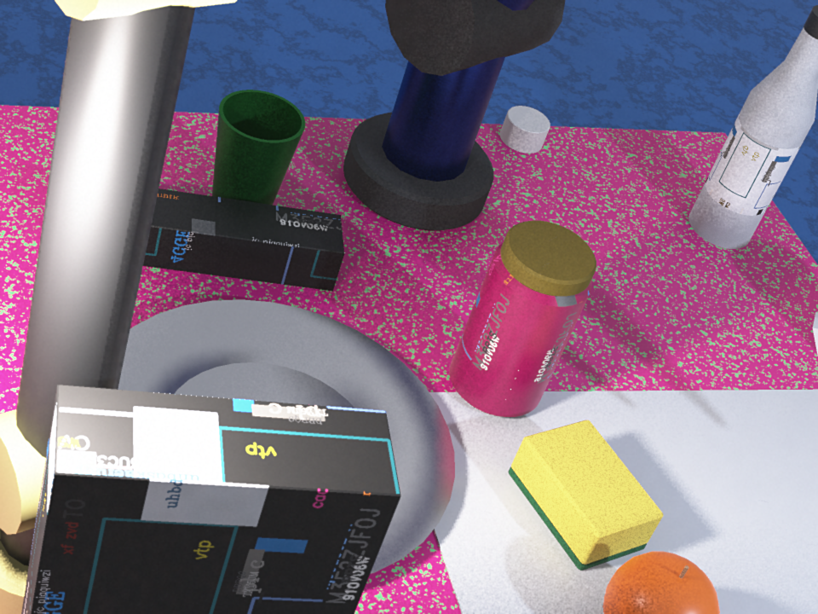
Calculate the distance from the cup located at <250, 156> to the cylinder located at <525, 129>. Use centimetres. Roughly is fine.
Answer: around 32 centimeters
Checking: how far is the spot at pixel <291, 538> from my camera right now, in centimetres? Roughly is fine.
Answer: around 74 centimeters
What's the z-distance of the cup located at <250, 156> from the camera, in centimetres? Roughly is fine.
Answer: around 114 centimeters
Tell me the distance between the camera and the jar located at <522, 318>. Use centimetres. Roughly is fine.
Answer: around 104 centimeters
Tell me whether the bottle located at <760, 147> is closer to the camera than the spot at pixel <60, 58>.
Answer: yes
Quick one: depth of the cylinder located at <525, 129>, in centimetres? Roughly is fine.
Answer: around 137 centimeters
